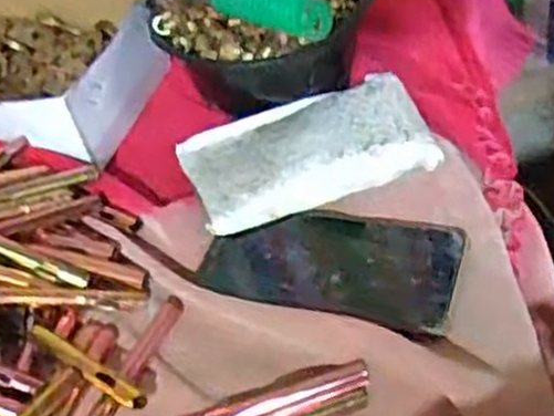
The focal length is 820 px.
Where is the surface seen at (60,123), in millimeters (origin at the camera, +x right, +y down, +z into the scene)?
(-142, -56, 551)

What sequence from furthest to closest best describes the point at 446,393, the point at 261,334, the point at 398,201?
the point at 398,201
the point at 261,334
the point at 446,393

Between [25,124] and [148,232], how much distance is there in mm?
114

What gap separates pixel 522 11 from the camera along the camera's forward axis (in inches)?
36.20

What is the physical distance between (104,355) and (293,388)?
0.115 m

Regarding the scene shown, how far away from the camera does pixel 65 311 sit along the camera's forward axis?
49.7 cm

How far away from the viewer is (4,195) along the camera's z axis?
0.532 meters

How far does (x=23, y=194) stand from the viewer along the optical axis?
0.536 m

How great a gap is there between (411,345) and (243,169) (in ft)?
0.582

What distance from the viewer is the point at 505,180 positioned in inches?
20.78

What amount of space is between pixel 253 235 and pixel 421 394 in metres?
0.155

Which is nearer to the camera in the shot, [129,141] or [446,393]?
[446,393]

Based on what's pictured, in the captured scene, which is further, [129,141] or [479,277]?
[129,141]

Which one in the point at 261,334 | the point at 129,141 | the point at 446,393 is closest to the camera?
the point at 446,393

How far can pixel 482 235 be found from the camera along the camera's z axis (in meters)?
0.505

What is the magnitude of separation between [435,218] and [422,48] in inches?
6.89

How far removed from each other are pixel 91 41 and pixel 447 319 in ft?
1.166

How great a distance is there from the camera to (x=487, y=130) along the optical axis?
21.98 inches

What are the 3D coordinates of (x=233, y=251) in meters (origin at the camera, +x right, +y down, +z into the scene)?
(-0.026, 0.026, 0.508)

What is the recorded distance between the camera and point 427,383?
405 millimetres

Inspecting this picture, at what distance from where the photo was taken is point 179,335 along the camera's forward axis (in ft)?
1.570

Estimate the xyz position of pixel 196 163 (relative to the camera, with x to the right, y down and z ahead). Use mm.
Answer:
(-53, -30, 551)

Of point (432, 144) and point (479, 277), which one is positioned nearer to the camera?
point (479, 277)
